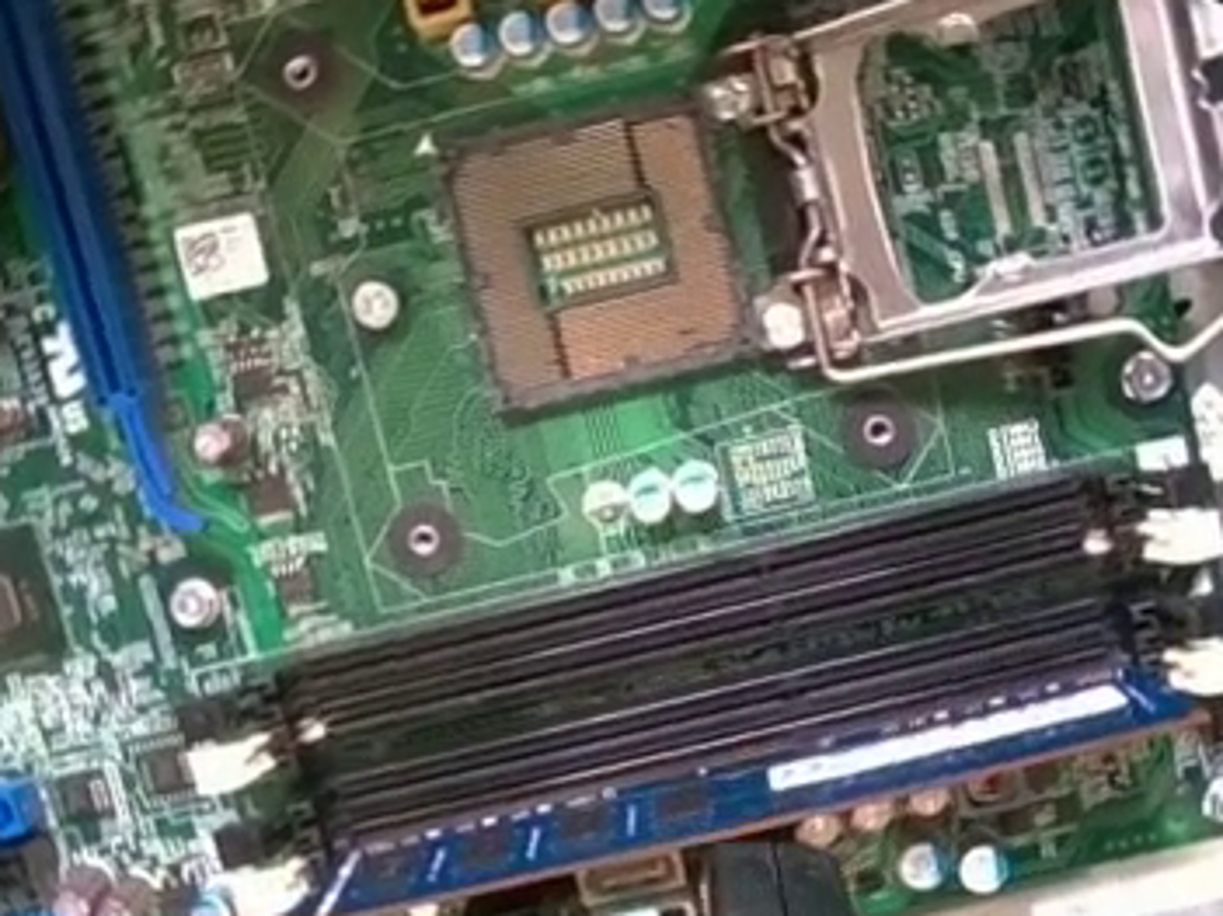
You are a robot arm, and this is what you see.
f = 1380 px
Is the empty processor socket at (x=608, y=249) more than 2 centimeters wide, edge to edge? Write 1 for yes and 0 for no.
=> 1
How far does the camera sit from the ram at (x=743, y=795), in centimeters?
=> approx. 20.3 centimeters
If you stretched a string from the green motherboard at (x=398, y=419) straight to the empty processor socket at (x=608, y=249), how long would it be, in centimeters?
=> approx. 4.3 centimeters
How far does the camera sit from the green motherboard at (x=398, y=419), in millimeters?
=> approx. 220 millimeters
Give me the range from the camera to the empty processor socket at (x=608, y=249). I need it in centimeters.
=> approx. 21.6 centimeters
